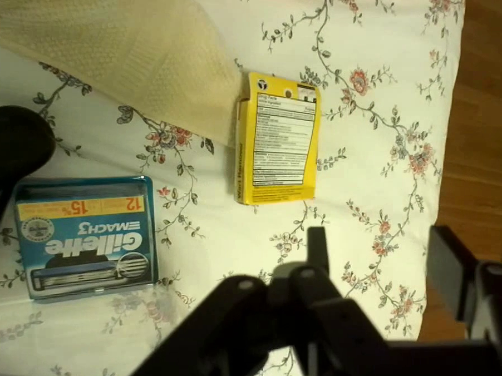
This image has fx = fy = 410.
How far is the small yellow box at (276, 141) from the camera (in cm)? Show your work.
Real size ≈ 11.8 cm
Opposite edges: (273, 202), (281, 78)
Size in the image = sqrt((281 - 273)^2 + (202 - 78)^2) = 124 px
Depth = focal length * real size / size in the image = 410 * 11.8 / 124 = 39.0 cm
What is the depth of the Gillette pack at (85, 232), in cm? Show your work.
Real size ≈ 9.5 cm
Opposite edges: (82, 178), (89, 293)
Size in the image = sqrt((89 - 82)^2 + (293 - 178)^2) = 115 px
Depth = focal length * real size / size in the image = 410 * 9.5 / 115 = 33.9 cm
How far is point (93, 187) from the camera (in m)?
0.333
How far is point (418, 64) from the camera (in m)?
0.461
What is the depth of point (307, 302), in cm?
10.7
